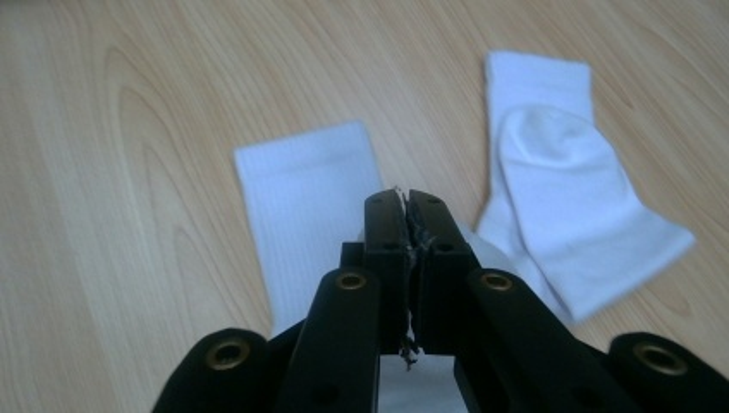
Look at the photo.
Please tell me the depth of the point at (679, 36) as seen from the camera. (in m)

The point at (679, 36) sits 0.272 metres from the camera.

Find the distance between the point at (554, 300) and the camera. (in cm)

The range from the camera to the point at (554, 300) is 17.9 centimetres.

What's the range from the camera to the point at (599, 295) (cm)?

From where the picture was taken, the point at (599, 295) is about 17.1 centimetres away.

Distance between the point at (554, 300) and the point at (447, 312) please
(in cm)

The distance from the point at (554, 300) to the point at (447, 312) is 12.6 centimetres.

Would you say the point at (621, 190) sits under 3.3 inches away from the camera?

nope

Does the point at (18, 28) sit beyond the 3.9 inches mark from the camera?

yep

